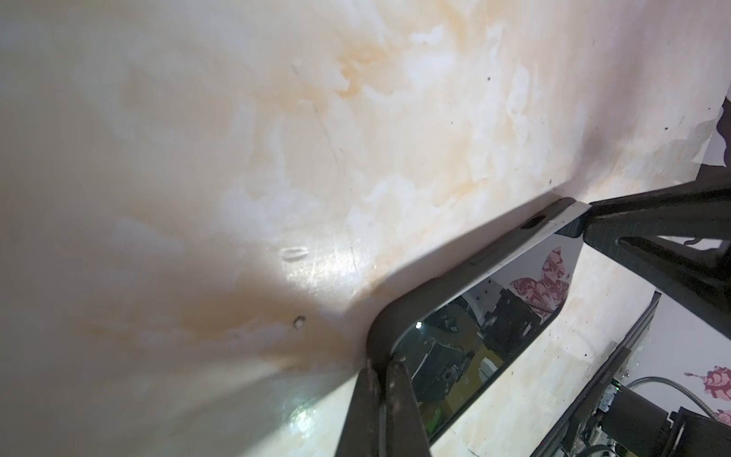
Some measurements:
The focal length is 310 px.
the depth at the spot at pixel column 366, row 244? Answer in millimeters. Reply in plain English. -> Roughly 90 millimetres from the viewpoint.
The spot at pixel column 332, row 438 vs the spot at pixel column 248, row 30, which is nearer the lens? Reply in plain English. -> That would be the spot at pixel column 248, row 30.
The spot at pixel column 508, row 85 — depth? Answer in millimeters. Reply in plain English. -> The spot at pixel column 508, row 85 sits about 107 millimetres away.
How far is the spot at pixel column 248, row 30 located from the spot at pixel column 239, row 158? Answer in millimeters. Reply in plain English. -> My estimate is 22 millimetres.
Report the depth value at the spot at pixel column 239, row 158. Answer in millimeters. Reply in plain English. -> The depth is 62 millimetres.
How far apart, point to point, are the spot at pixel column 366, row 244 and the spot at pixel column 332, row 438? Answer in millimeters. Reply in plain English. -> It comes to 66 millimetres.
